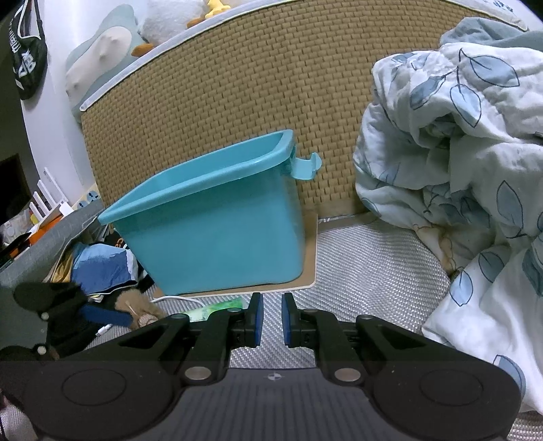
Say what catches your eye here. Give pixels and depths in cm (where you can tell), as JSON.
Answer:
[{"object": "tissue pack", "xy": [217, 309]}, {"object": "rumpled leaf-print quilt", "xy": [458, 170], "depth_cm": 16.4}, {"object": "white cable", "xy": [176, 298]}, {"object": "woven headboard", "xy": [221, 102], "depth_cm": 40.9}, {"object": "bin", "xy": [217, 231], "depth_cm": 27.1}, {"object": "brown plush", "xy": [136, 305], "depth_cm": 27.3}]

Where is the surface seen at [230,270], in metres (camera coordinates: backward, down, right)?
(-0.304, 0.036, -0.050)

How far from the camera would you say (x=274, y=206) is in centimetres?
25.2

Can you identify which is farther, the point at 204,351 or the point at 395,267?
the point at 395,267

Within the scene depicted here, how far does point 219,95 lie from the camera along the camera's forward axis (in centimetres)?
40.4

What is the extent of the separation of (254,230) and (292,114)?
251mm

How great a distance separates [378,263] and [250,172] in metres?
0.182

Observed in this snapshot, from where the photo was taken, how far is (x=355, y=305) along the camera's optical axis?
0.232 metres

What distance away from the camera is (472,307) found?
144 millimetres

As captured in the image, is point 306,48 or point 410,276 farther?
point 306,48

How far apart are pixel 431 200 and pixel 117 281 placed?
1.520 ft

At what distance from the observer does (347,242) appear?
0.340 meters

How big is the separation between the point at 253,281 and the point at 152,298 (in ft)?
0.596

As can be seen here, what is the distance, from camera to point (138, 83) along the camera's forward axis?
0.407m

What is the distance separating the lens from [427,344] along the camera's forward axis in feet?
0.211

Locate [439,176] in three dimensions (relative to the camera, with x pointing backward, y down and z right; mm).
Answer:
(-198, -61, 162)

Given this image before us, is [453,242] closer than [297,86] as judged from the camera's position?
Yes

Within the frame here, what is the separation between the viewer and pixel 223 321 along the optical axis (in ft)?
0.268
